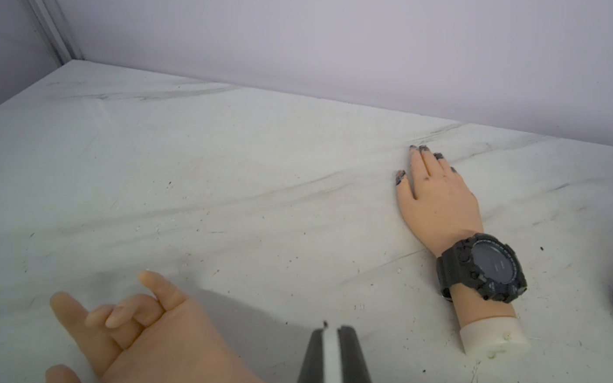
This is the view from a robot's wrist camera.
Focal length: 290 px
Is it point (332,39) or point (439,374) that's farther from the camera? point (332,39)
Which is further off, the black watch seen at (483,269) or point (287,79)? point (287,79)
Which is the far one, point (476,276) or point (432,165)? point (432,165)
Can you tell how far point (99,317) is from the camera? about 21.6 cm
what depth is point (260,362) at about 24.4 cm
